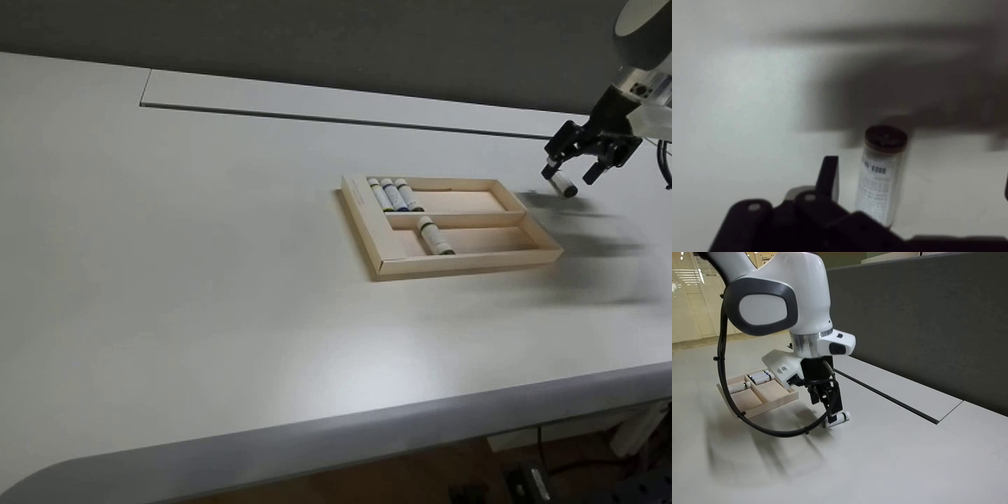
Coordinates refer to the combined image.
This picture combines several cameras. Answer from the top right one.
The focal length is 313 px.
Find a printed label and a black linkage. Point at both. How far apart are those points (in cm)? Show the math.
Printed label: pixel (873, 191), depth ≈ 17.9 cm
Black linkage: pixel (867, 238), depth ≈ 8.7 cm
Difference across the image ≈ 0.6 cm
Depth difference = 17.9 − 8.7 = 9.2 cm
Straight-line distance = √(difference across the image² + depth difference²) = √(0.6² + 9.2²) = 9.2 cm
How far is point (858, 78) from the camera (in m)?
0.171
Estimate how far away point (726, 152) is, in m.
0.189
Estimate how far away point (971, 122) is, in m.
0.184
